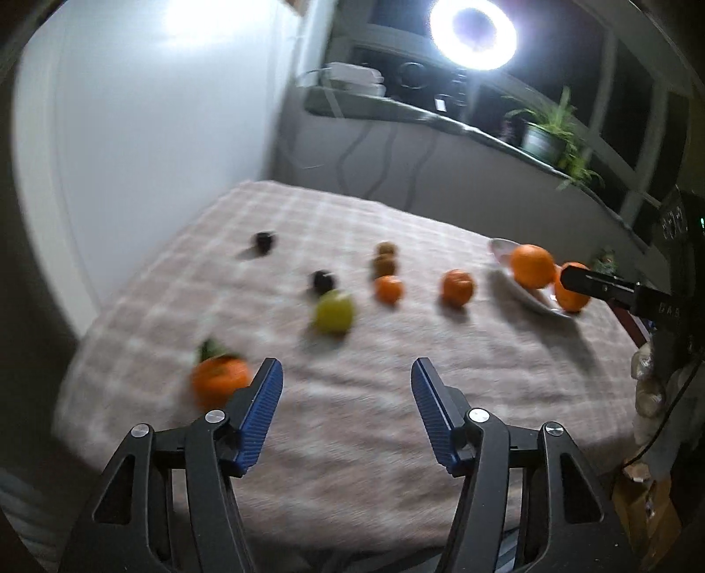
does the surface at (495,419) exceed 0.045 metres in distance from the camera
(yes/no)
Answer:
Yes
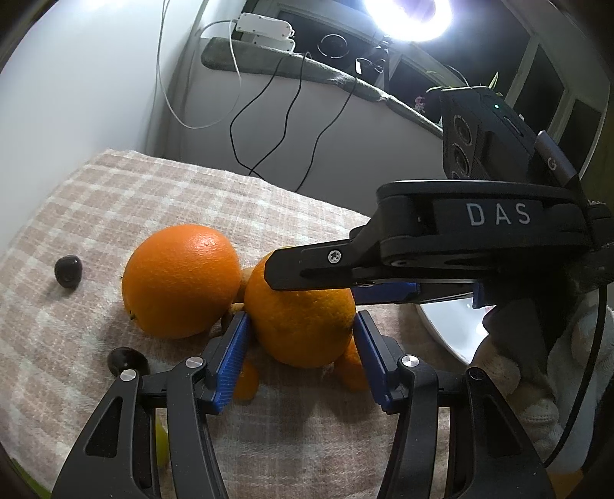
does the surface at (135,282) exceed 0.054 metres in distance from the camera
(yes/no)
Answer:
Yes
